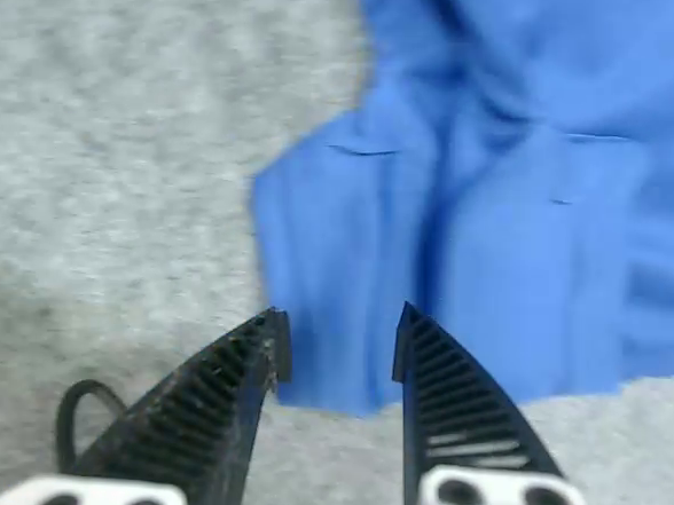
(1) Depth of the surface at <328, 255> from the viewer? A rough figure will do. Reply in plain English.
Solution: Close to 16 centimetres.
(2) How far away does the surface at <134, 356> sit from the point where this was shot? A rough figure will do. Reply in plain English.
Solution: I'd estimate 16 centimetres.
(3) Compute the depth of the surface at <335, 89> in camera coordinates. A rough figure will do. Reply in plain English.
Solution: 15 centimetres.
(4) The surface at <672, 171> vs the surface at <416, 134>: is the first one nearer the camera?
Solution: no
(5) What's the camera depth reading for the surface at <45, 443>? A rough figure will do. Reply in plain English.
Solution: Its depth is about 17 centimetres.
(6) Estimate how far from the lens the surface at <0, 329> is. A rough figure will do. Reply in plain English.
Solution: 15 centimetres or so.
